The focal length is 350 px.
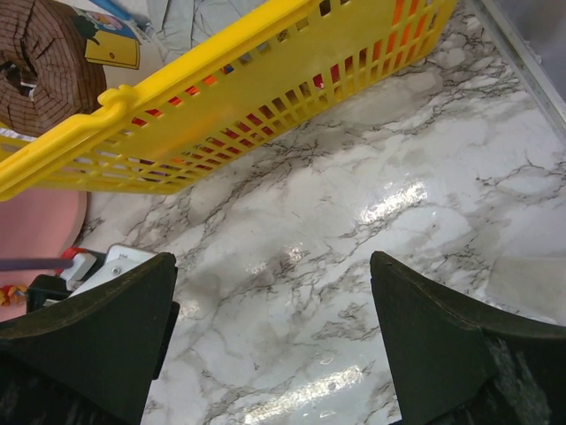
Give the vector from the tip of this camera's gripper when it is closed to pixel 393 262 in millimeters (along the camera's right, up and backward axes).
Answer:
(45, 2, 23)

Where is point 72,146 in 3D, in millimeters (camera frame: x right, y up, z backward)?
(-146, 47, -237)

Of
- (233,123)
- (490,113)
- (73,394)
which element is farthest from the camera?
(490,113)

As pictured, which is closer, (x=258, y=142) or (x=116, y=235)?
(x=258, y=142)

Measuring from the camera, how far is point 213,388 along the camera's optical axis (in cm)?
43.5

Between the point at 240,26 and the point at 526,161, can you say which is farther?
the point at 526,161

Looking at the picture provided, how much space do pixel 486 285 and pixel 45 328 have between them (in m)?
0.398

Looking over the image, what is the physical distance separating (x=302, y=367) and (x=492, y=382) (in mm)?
378

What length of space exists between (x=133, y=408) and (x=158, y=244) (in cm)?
39.2

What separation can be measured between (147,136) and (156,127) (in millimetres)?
14

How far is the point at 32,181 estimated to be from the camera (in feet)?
0.846

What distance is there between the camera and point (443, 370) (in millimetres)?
80

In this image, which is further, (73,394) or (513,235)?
(513,235)

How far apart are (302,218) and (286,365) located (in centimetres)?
17.7

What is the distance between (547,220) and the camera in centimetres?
35.7

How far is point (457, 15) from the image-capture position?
40.2 cm

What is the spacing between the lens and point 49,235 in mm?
495

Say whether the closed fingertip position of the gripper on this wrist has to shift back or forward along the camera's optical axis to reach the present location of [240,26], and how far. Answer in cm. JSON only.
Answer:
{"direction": "forward", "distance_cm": 6.0}

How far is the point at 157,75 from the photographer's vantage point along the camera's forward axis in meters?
0.221

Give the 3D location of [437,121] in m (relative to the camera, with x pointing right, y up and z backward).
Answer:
(0.174, 0.106, -0.396)

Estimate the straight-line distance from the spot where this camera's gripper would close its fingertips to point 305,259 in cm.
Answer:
27.6

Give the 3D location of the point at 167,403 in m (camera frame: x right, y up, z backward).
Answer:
(-0.154, -0.247, -0.449)

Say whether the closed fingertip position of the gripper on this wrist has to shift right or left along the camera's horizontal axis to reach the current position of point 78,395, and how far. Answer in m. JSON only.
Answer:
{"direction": "left", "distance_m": 0.042}

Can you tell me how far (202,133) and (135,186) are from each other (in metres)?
0.112

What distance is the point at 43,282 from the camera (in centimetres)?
27.4

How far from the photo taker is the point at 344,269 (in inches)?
16.02

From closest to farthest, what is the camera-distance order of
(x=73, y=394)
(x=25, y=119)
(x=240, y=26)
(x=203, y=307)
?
1. (x=73, y=394)
2. (x=240, y=26)
3. (x=25, y=119)
4. (x=203, y=307)
